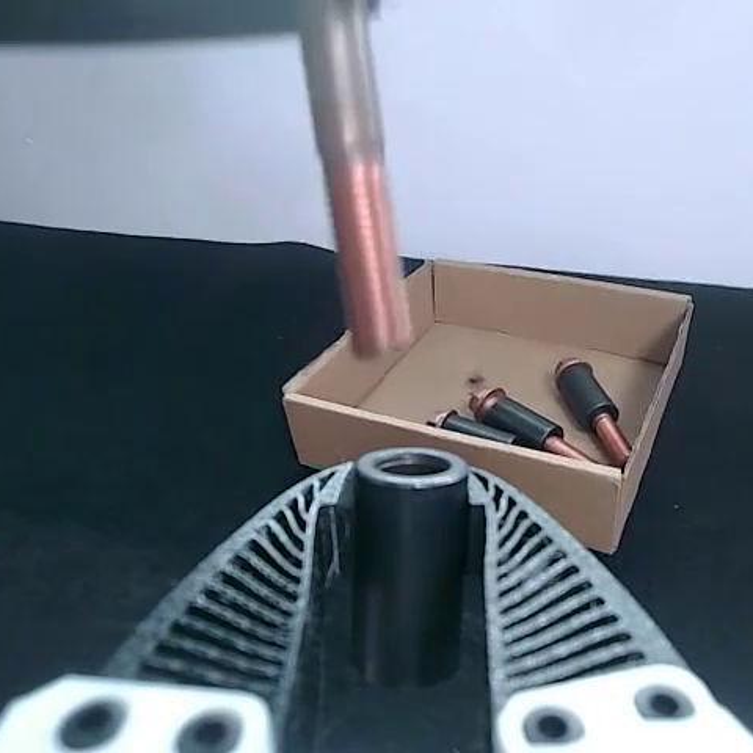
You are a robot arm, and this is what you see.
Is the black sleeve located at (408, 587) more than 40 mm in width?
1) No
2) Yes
1
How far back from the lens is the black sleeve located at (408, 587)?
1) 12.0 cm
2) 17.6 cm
1
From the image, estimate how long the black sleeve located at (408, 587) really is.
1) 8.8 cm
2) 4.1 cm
2
